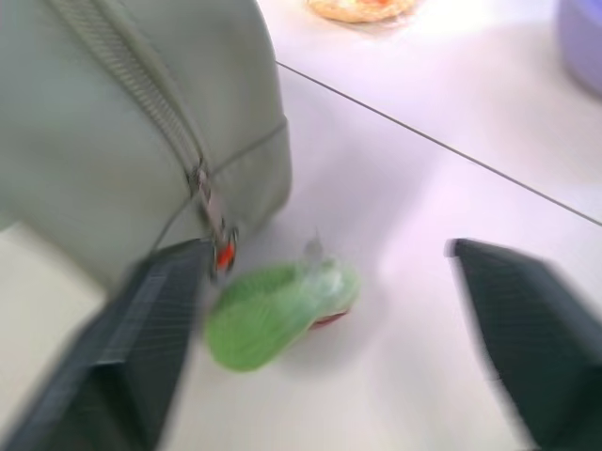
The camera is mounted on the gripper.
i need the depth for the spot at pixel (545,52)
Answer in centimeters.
Approximately 25.6 centimeters.
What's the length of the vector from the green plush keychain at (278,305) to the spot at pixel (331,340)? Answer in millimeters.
Approximately 44 millimeters.
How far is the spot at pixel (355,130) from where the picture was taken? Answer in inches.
Approximately 9.6 inches.
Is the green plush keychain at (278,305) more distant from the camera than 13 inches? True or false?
False.
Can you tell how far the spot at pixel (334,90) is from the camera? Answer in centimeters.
Approximately 26.3 centimeters.
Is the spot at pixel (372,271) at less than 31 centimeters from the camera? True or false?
True.
